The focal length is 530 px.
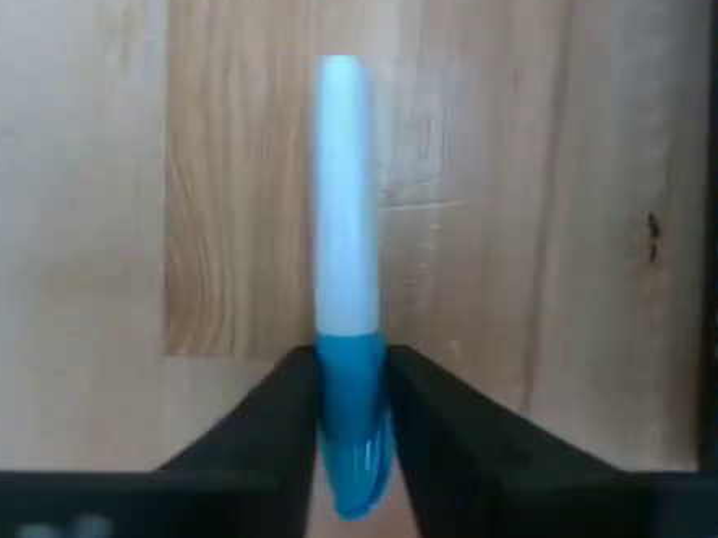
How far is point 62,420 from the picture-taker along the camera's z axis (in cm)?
9.5

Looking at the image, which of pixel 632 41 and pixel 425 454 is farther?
pixel 632 41

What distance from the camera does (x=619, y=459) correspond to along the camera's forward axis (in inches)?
4.73

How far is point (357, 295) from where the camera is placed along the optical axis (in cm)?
9.4

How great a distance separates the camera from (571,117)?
10.6cm

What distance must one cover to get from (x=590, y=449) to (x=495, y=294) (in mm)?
42

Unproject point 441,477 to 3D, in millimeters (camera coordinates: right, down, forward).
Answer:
(12, 30, 77)

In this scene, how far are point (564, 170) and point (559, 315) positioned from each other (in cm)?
2.9

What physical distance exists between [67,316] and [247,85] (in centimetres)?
5.4

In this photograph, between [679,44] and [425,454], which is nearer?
[425,454]

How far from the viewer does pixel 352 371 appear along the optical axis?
9.3cm

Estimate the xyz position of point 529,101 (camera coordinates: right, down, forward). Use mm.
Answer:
(32, -32, 104)

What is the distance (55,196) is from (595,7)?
0.106 meters

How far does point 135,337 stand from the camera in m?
0.095

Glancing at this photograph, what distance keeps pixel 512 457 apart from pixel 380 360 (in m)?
0.037

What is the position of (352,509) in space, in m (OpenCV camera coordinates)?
(-0.001, 0.043, 0.094)

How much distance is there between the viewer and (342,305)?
9.3cm

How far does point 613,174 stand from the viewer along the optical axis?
110 millimetres

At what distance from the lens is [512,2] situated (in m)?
0.101

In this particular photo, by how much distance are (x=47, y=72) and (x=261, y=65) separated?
0.123 ft
